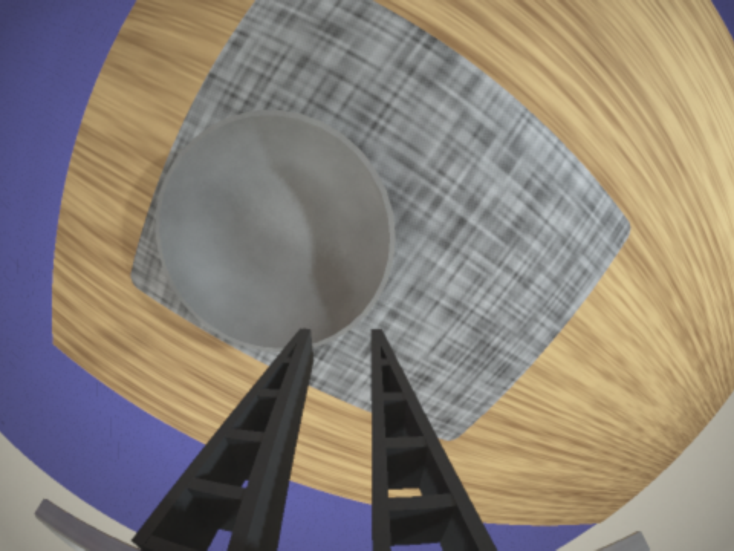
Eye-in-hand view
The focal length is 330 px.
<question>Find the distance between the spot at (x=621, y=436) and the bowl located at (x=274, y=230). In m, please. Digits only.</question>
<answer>0.510</answer>
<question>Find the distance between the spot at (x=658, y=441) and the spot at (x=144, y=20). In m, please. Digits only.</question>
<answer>0.844</answer>
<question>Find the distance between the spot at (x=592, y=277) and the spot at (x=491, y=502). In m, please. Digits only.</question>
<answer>0.338</answer>
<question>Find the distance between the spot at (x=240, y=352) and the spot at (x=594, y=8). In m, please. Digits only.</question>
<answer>0.392</answer>
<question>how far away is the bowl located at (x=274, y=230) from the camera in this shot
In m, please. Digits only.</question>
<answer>0.202</answer>
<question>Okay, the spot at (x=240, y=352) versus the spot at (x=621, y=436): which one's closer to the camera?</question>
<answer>spot at (x=240, y=352)</answer>
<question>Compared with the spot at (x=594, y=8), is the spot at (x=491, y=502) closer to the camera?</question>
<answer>No.</answer>
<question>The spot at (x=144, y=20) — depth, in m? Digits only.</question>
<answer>0.142</answer>
